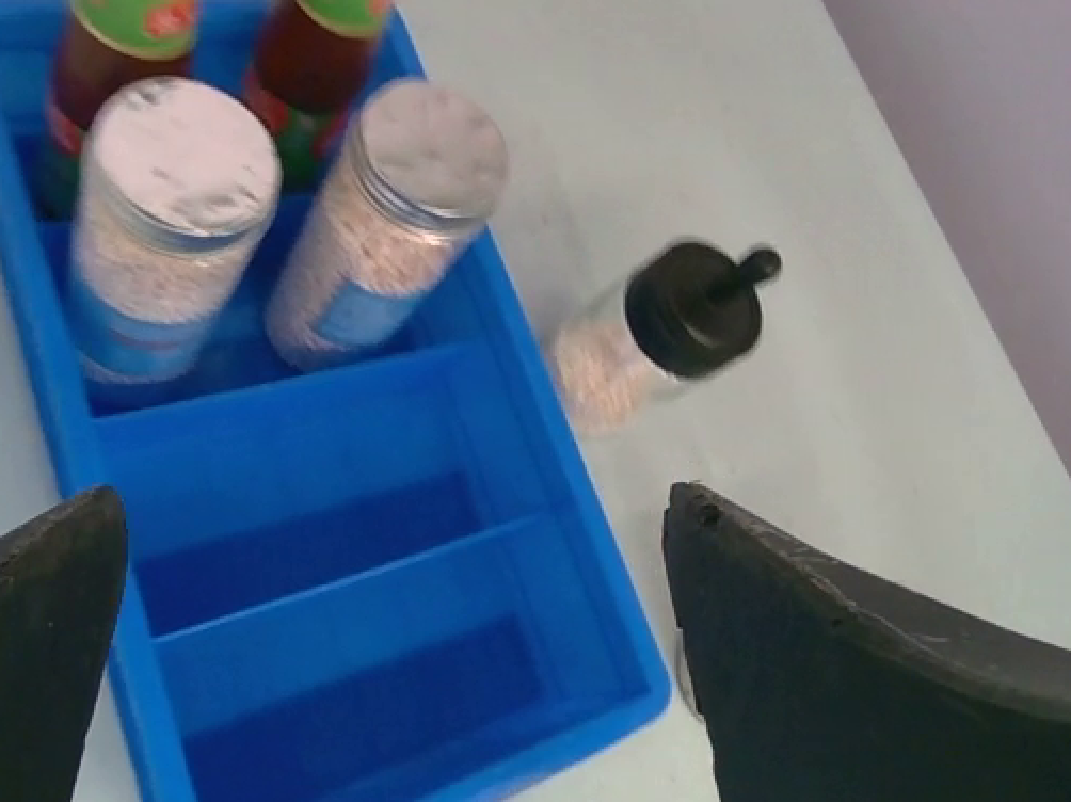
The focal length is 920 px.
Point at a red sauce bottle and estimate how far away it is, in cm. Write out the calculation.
Pixel: (321, 35)
Opposite edges: (275, 5), (378, 40)
Span in pixels = √((378 − 275)² + (40 − 5)²) = 109 px
True span ≈ 4.2 cm
Distance = focal length × true span / span in pixels = 920 × 4.2 / 109 = 35.4 cm
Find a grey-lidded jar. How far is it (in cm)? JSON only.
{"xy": [408, 199], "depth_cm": 31.2}
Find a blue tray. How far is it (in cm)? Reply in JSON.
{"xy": [382, 653], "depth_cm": 40.7}
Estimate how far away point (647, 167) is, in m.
0.597
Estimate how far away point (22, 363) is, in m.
0.395
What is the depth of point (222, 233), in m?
0.279
